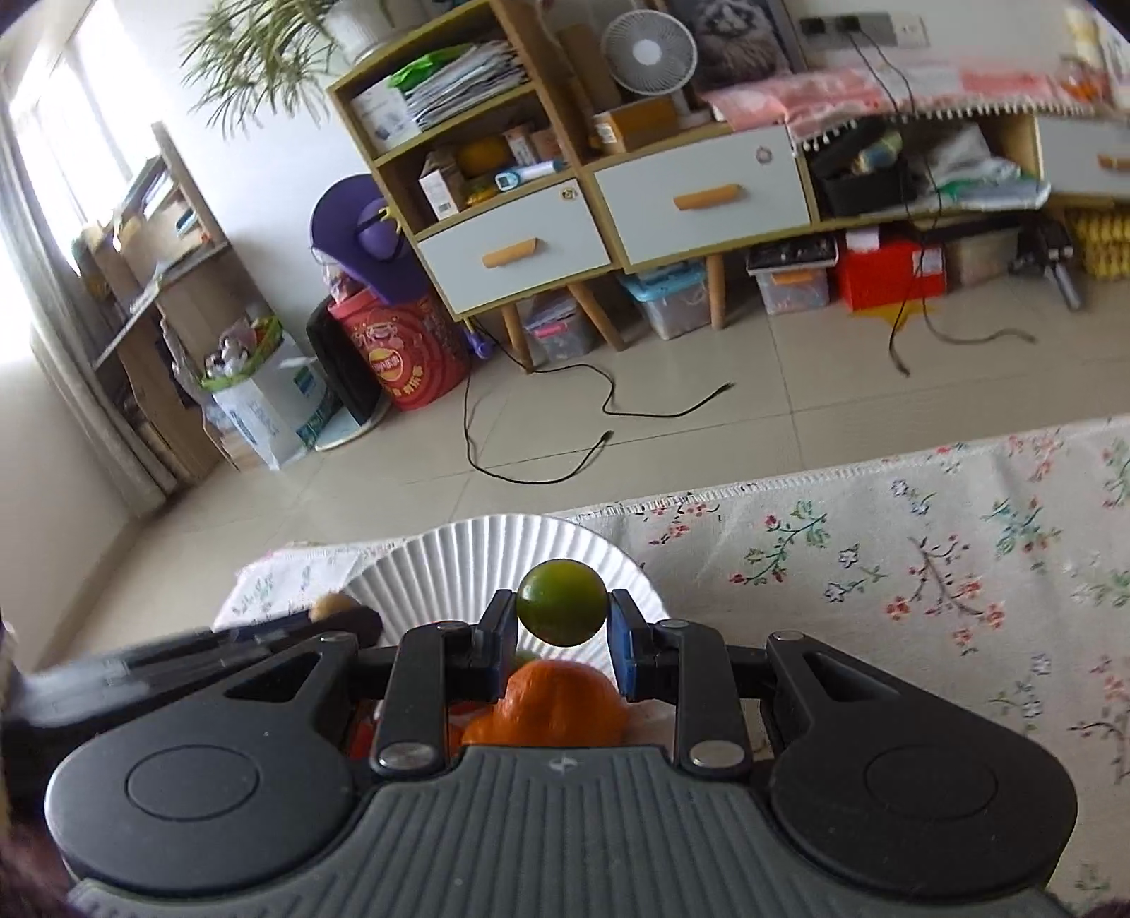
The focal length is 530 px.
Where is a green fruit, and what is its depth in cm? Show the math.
Location: (563, 597)
Edge pixels: (562, 559), (562, 646)
Apparent size = 646 - 559 = 87 px
Actual size ~ 2.3 cm
Distance = focal length * actual size / apparent size = 530 * 2.3 / 87 = 14.0 cm
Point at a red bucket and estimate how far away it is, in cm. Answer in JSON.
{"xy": [414, 349], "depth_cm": 121.2}
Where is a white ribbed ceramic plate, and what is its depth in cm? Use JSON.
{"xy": [449, 572], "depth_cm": 24.9}
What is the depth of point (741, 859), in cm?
3.9
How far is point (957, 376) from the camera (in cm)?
64.8
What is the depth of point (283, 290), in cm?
139.8
